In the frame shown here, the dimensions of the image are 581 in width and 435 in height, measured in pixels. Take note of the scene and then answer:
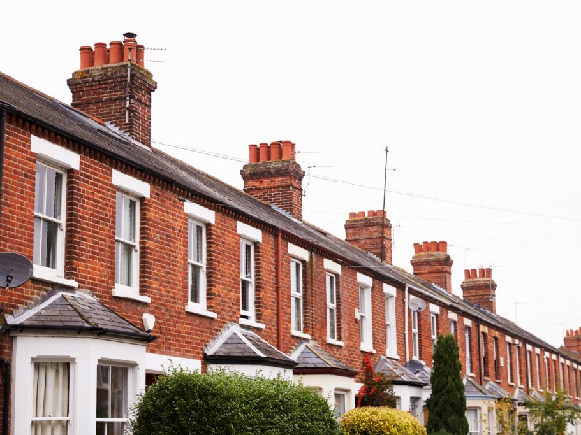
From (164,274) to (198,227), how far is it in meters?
2.03

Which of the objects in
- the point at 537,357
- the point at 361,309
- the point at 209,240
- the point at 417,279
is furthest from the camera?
the point at 537,357

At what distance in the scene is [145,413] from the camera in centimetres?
1266

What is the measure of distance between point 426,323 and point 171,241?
16.0 metres

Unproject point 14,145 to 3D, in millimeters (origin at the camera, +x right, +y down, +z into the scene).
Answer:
(-3982, -1042, 12847)

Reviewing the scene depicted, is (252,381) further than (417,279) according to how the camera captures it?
No

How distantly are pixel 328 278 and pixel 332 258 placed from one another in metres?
0.56

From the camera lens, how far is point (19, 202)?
12.7 meters

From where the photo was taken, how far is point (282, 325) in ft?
66.2

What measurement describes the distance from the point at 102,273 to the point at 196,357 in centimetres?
313

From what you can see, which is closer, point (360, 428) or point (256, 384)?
point (256, 384)

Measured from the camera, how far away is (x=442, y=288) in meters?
40.7

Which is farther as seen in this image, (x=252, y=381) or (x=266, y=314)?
(x=266, y=314)

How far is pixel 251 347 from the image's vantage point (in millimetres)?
17009

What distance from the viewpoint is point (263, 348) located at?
17.6 metres

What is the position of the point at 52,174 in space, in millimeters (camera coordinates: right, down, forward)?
(-3709, -666, 13852)

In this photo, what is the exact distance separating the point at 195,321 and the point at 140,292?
1.74 metres

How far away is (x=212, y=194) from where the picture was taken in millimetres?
18299

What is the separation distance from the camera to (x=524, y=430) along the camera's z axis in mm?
33783

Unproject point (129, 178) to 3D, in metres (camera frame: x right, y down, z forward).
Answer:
(-2.79, -0.68, 15.41)

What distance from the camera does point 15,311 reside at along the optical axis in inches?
482

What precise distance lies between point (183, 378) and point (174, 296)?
376 centimetres

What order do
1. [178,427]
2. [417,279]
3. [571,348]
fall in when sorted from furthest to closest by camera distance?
[571,348] → [417,279] → [178,427]
